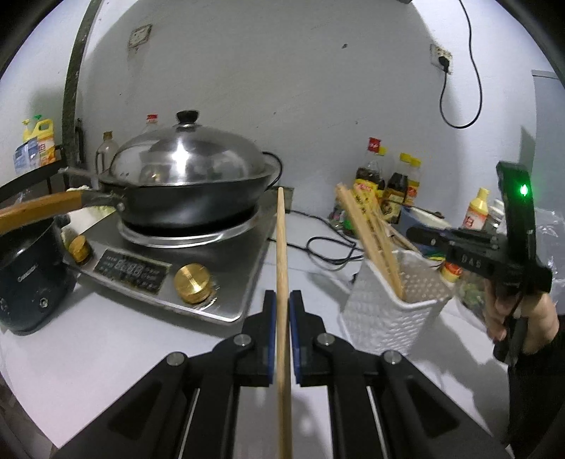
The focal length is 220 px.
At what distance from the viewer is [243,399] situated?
0.603ft

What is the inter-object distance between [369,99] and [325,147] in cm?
20.4

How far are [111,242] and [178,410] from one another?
12.80 inches

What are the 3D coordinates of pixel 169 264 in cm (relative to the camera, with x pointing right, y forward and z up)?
(-13.9, 24.8, -3.1)

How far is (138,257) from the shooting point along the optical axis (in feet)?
0.823

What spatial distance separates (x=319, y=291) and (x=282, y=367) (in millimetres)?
265

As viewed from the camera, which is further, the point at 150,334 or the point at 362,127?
the point at 362,127

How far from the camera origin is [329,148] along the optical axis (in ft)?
1.842

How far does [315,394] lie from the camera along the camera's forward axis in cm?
19.6

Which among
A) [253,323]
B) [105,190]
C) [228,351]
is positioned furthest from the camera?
[105,190]

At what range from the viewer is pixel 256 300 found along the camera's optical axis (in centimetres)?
32.2

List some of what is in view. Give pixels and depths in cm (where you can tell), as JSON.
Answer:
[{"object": "single wooden chopstick", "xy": [281, 247], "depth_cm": 15.4}, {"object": "white holder", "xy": [385, 311], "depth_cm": 19.5}, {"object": "counter", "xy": [106, 353]}, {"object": "stove", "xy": [219, 261], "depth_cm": 26.8}]

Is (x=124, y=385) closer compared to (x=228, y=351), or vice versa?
(x=228, y=351)

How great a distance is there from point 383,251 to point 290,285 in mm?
174

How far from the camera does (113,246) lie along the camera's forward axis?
26.0 centimetres

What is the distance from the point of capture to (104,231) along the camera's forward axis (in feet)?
0.947

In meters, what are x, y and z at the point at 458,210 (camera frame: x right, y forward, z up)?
(0.664, 0.594, 0.110)

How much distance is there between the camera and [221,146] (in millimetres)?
296
